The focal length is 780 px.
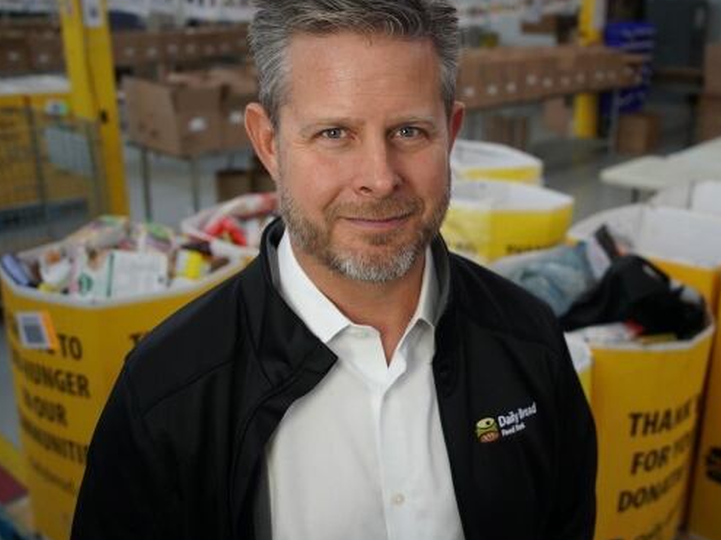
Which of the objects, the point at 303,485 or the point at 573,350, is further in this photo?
the point at 573,350

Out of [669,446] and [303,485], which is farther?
[669,446]

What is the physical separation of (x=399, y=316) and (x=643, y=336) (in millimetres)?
1180

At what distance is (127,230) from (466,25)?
790 centimetres

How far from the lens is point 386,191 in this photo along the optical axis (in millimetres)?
1111

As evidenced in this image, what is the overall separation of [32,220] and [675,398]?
5791 millimetres

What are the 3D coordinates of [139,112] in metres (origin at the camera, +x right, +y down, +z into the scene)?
(-1.65, -1.19, 6.07)

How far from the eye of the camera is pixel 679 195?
3.47 meters

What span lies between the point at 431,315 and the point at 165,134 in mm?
4842

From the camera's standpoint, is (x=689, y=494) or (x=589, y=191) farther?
(x=589, y=191)

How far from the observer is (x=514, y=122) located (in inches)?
340

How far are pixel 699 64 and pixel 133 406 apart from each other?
1324 centimetres

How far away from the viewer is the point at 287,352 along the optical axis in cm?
119

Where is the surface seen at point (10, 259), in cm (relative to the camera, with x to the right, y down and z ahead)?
(-111, -3, 262)

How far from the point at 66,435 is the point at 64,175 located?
14.1 ft

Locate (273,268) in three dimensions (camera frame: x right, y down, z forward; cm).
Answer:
(-14, 0, 130)

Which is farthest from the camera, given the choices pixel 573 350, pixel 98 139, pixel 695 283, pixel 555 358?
pixel 98 139

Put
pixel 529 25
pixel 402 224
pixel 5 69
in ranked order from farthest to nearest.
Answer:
pixel 529 25 → pixel 5 69 → pixel 402 224

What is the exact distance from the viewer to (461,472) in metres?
1.23

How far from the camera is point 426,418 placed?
1.26m

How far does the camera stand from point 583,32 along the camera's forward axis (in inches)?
351

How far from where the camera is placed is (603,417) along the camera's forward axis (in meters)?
2.09

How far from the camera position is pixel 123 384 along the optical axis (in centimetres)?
122
